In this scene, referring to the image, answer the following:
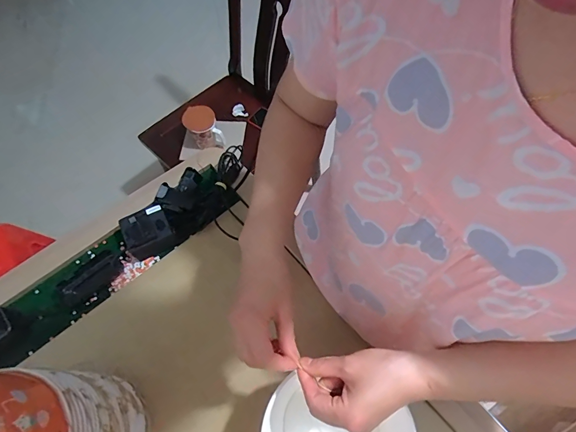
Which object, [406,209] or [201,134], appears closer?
[406,209]

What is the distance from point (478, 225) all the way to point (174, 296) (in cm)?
48.1

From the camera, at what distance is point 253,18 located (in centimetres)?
117.5

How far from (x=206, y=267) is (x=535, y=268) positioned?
18.87 inches

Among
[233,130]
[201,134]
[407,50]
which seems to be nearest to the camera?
[407,50]

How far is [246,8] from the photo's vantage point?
3.739ft

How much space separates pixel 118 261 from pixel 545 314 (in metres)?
0.618

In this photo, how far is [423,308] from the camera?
0.346m

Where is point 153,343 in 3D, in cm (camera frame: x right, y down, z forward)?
(-21.4, 20.4, 55.3)

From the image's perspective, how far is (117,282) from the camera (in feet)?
2.001

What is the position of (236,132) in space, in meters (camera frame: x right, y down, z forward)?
(-0.173, -0.281, 1.165)

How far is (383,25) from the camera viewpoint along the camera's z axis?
24.1cm

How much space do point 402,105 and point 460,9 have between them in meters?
0.069

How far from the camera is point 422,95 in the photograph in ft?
0.789

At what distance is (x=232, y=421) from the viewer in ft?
1.638

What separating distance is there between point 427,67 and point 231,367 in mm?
488

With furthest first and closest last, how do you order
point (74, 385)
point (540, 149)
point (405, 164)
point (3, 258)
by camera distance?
point (3, 258)
point (74, 385)
point (405, 164)
point (540, 149)

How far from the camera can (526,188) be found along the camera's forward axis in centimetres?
21.7

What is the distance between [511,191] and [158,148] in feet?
3.881

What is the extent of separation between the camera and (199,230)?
2.063 ft

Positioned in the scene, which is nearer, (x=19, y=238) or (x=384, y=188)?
(x=384, y=188)

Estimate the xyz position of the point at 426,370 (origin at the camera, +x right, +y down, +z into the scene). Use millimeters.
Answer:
(124, 138, 308)

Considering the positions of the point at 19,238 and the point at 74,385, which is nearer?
the point at 74,385
